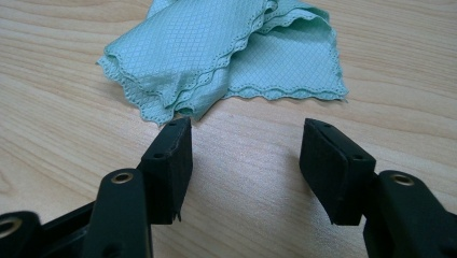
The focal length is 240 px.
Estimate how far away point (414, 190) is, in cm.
6.0
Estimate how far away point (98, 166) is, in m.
0.108
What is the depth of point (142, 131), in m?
0.117
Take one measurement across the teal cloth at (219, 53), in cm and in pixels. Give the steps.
Real size ≈ 13.7 cm
Opposite edges: (103, 70), (335, 37)
Apparent size = √((335 − 103)² + (70 − 37)²) = 234 px
